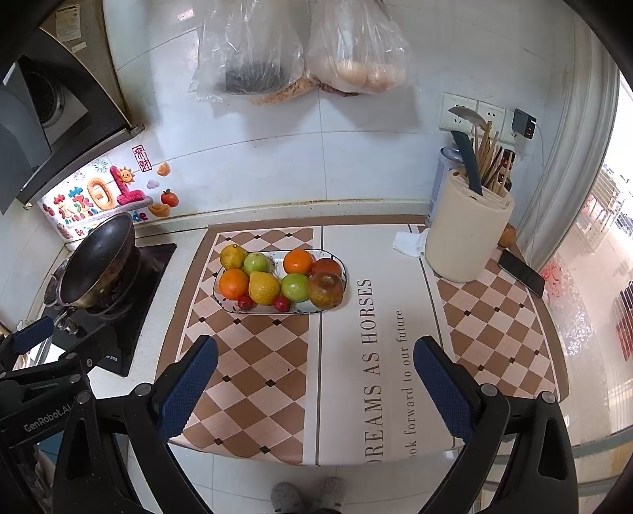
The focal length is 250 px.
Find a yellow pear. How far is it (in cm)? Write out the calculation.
Location: (264, 288)
Opposite edges: (248, 287), (280, 290)
Apparent size = sqrt((280 - 248)^2 + (290 - 287)^2) = 32 px
Actual size: about 6.0 cm
Depth = focal length * actual size / apparent size = 250 * 6.0 / 32 = 46.9 cm
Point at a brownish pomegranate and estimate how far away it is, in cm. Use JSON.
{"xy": [325, 290], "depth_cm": 39.5}
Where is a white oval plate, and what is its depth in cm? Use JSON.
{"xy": [226, 303], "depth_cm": 47.1}
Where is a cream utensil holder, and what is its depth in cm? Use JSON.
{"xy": [467, 233], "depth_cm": 38.1}
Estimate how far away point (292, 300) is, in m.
0.45
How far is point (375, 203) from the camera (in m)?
0.60
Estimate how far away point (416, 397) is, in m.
0.34
